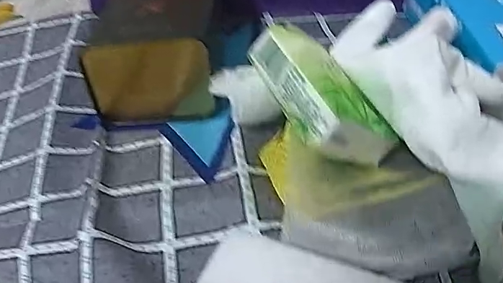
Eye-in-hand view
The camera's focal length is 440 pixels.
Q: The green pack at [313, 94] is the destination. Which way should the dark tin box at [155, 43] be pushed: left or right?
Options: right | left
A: right
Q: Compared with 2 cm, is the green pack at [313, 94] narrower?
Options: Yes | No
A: No
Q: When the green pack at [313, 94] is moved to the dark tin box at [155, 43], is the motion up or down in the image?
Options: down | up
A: up
